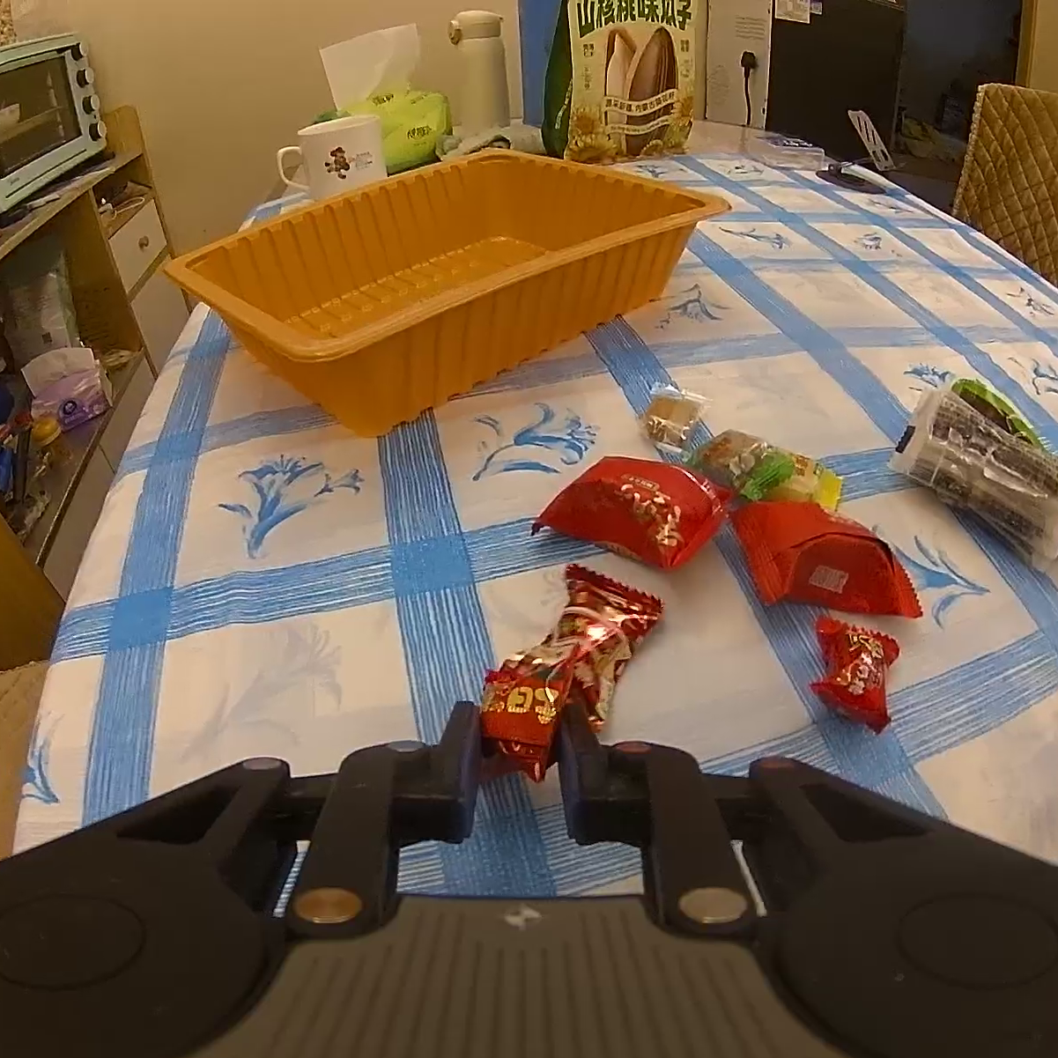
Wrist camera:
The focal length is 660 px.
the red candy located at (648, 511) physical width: 34 millimetres
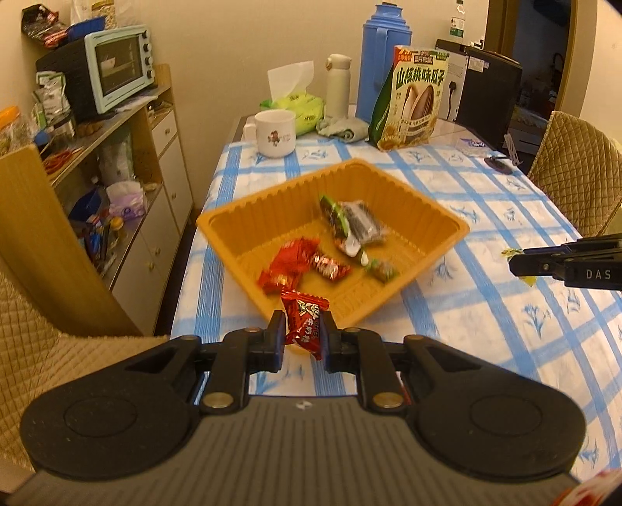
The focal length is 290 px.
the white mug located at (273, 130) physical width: 103 millimetres
